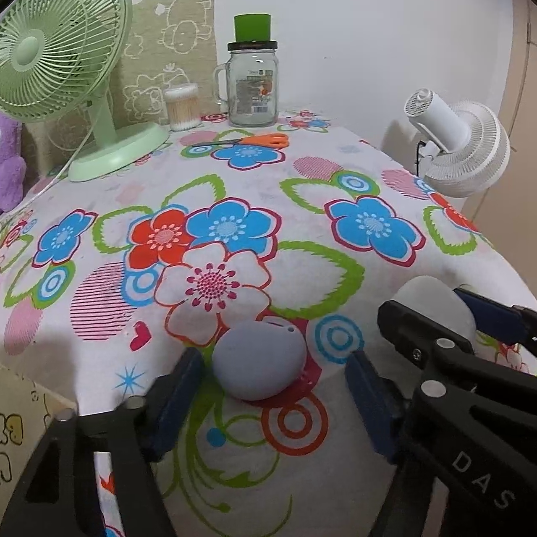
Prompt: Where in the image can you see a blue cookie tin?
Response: Not found

Prompt: width check, the lilac case vs 7.9 cm: is it wider
Response: No

